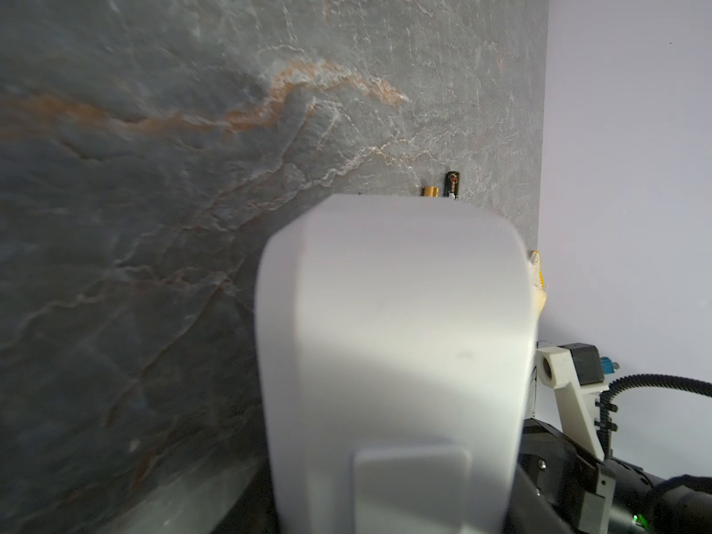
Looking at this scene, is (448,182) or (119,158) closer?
(119,158)

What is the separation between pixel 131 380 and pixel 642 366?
0.769 meters

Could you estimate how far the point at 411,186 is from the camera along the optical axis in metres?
0.191

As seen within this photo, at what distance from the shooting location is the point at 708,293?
468 mm

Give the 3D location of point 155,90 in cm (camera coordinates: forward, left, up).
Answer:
(8.6, 5.5, 4.5)

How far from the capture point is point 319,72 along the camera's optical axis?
0.422ft

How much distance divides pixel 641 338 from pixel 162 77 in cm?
76.1

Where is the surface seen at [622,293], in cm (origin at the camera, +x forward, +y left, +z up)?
(53.3, -51.0, -4.7)

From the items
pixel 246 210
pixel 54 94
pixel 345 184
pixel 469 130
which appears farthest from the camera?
pixel 469 130

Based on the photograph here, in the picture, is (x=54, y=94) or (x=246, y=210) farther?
(x=246, y=210)

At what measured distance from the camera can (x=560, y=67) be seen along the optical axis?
0.539 metres

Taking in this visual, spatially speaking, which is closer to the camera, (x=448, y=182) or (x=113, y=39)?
(x=113, y=39)

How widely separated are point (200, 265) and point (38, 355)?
38 millimetres

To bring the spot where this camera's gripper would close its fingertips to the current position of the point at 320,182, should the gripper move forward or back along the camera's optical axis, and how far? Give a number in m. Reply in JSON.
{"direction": "forward", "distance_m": 0.037}

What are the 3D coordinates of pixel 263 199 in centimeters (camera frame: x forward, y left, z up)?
(11.3, 3.3, 2.3)

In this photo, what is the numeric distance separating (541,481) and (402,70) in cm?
19.2

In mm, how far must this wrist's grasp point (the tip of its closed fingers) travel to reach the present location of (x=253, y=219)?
80

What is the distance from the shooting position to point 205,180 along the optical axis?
98 mm

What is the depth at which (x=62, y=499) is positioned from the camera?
0.078 m

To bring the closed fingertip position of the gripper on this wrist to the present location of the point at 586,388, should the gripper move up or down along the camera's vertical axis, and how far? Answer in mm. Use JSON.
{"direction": "down", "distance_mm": 46}

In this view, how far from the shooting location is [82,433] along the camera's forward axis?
0.080 meters

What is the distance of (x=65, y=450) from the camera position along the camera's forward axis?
7.8 cm

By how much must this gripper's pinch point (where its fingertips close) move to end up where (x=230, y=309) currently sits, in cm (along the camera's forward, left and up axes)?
(1.1, 5.0, 3.6)

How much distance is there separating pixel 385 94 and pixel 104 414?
169 millimetres

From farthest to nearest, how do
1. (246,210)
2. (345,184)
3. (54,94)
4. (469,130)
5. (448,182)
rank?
(469,130) → (448,182) → (345,184) → (246,210) → (54,94)

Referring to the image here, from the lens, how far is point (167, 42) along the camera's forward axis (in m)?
0.088

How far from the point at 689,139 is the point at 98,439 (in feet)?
2.545
